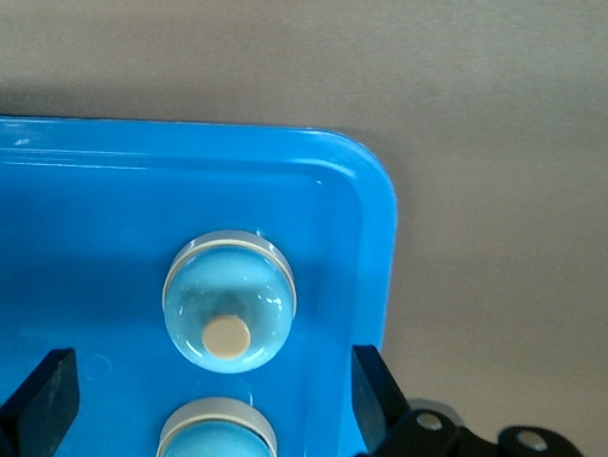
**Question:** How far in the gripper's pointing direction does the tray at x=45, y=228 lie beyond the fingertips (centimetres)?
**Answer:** 6.6 centimeters

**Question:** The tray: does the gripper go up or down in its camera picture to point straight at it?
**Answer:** up

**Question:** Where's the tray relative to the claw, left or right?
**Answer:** left

